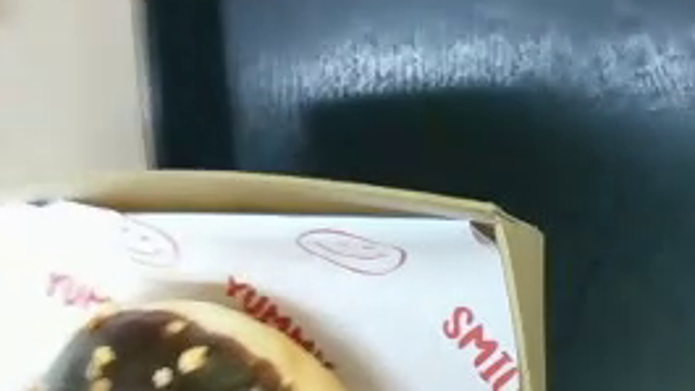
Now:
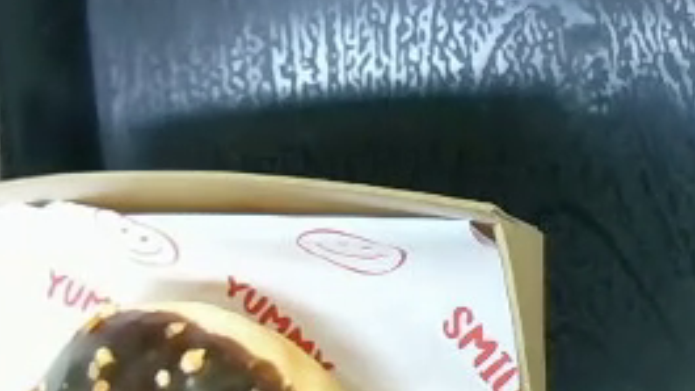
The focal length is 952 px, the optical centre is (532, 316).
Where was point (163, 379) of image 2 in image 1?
moved
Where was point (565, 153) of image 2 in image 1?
[614, 118]
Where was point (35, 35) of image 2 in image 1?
[180, 13]
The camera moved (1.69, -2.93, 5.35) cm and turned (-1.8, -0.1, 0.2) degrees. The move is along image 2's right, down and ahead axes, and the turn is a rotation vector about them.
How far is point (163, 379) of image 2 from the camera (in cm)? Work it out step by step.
Same point in image 1: it moved, so can't triangulate
Estimated depth ≈ 14.4 cm
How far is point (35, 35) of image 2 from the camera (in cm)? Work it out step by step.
Same point in image 1: (180, 13)
Lens distortion: too large to triangulate
Estimated depth ≈ 20.3 cm
